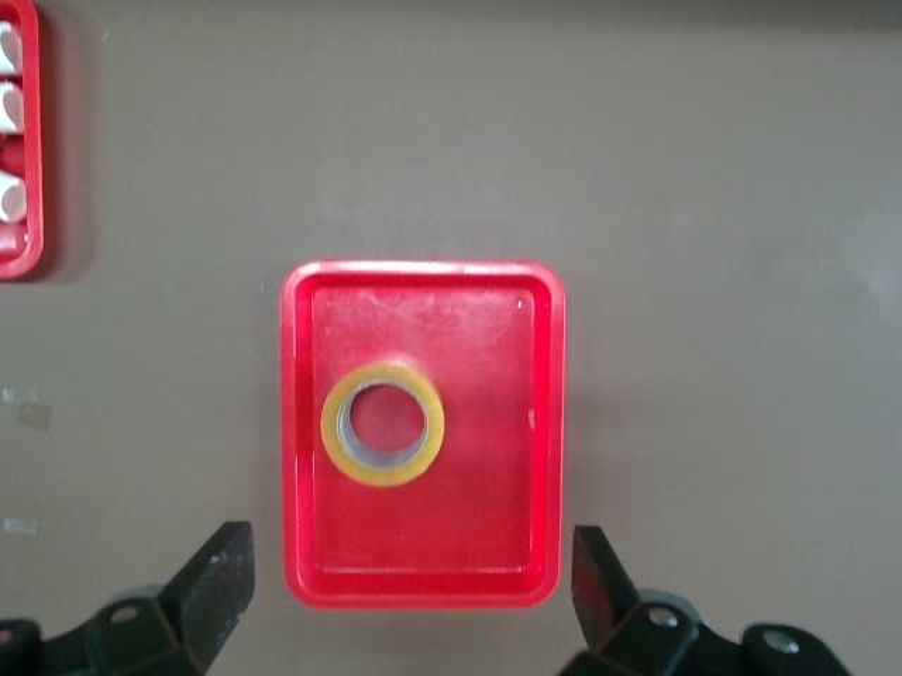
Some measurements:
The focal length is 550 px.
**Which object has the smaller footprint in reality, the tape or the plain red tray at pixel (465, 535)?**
The tape.

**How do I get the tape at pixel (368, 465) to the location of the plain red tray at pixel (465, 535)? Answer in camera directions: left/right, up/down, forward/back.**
Right: 9.0 cm; down: 8.4 cm; forward: 5.4 cm.

